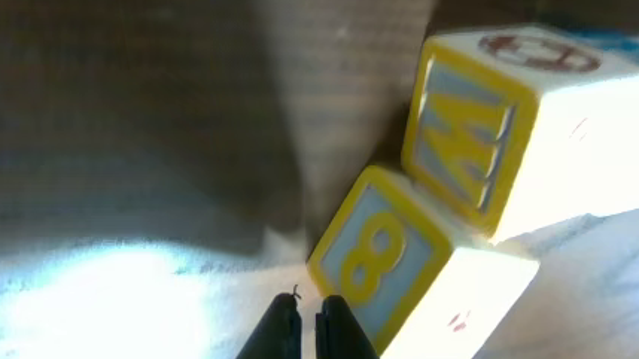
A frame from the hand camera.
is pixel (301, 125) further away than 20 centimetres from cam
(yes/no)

No.

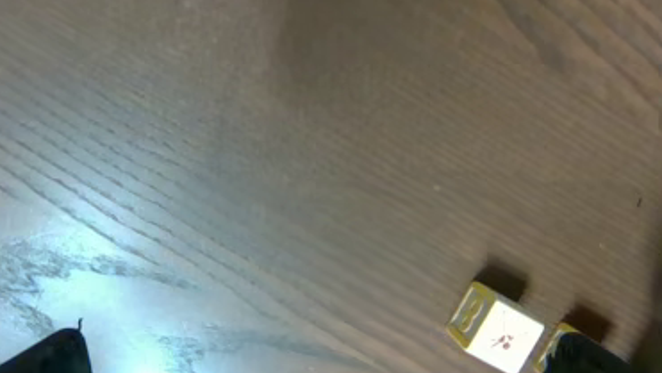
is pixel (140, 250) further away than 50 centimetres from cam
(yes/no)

No.

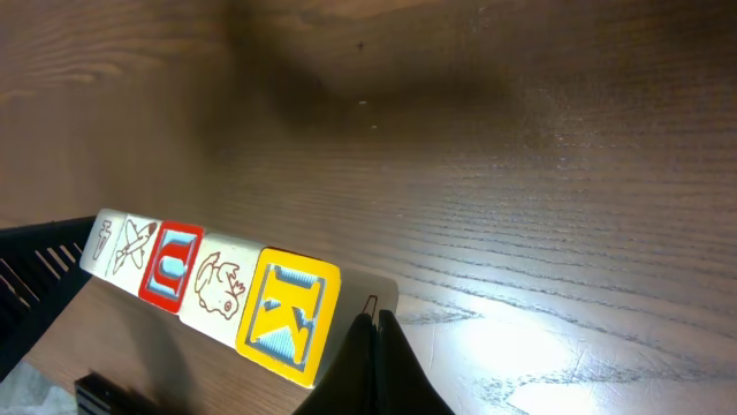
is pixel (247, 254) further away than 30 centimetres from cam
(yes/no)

No.

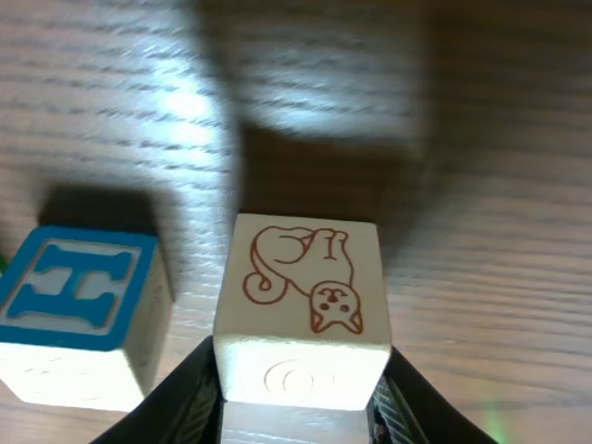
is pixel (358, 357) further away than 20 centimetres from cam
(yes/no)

No.

